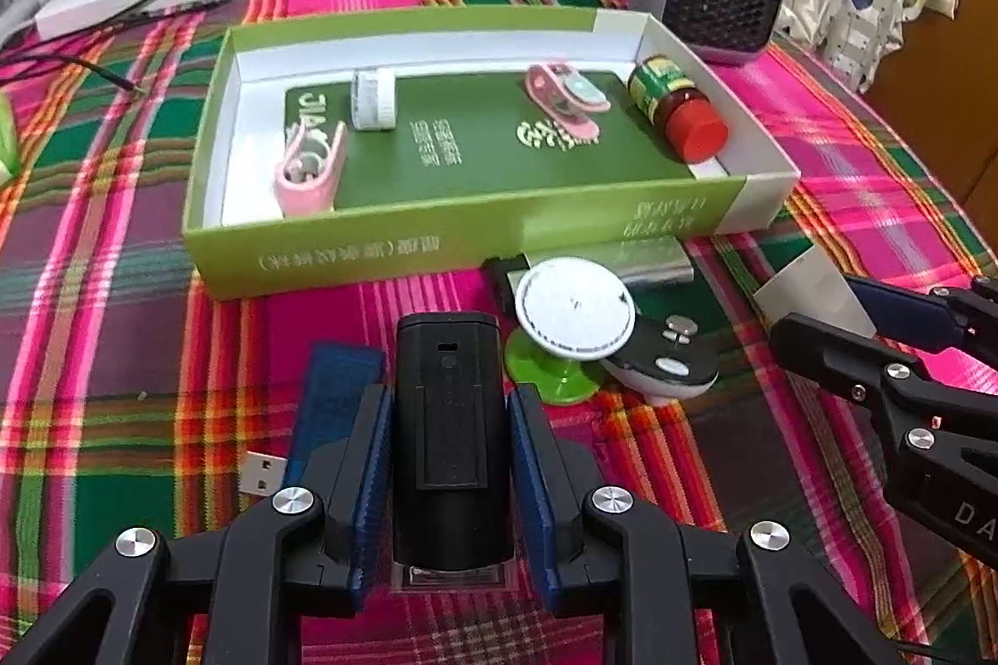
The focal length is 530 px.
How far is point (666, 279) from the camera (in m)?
0.179
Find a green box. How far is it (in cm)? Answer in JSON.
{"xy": [259, 252], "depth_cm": 15.6}
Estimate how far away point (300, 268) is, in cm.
16.5
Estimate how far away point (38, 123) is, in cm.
23.9
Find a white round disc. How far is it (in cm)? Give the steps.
Position in the image: (576, 306)
Opposite edges: (521, 282), (630, 336)
Apparent size = sqrt((630 - 521)^2 + (336 - 282)^2) = 122 px
True size: about 3.4 cm
Depth = focal length * true size / apparent size = 530 * 3.4 / 122 = 14.8 cm
